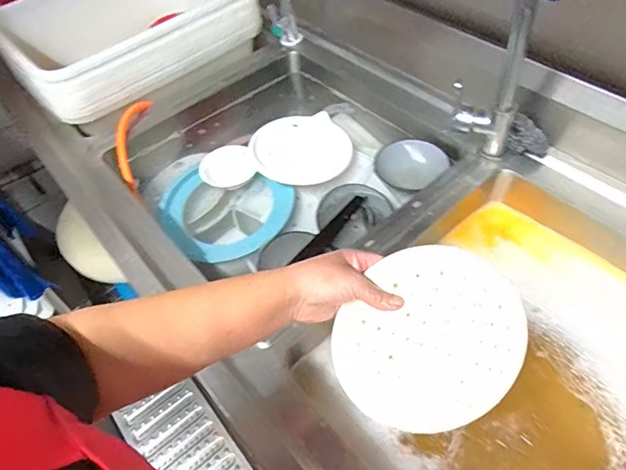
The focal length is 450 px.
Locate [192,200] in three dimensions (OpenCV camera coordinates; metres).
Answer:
(-0.235, -0.067, 0.882)

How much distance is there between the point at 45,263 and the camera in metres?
1.301

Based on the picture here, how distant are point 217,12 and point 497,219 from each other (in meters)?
0.733

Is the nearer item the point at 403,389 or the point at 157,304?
the point at 157,304

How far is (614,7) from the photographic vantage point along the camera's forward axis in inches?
24.86

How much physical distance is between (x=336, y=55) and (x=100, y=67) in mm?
503

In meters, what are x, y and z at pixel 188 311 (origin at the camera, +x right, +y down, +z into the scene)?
(-0.109, 0.068, 0.399)

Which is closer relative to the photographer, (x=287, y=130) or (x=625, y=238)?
(x=625, y=238)

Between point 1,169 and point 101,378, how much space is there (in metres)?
1.323

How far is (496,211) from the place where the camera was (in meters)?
0.782

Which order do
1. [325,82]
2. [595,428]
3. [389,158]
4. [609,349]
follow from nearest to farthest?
[595,428], [609,349], [389,158], [325,82]

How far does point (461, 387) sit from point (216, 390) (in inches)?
12.74

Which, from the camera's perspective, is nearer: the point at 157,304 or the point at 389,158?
the point at 157,304

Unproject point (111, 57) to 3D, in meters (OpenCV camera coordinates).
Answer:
(-0.398, -0.351, 0.895)

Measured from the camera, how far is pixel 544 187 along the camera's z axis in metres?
0.751

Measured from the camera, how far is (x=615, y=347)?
0.651 meters

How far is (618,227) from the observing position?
2.321 feet

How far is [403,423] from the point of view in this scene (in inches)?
19.42

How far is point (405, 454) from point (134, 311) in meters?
0.402

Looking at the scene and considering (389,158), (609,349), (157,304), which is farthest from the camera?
(389,158)

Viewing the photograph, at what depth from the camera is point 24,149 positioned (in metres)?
1.383

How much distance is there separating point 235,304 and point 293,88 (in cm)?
76.0

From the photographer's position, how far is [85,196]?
1.238m
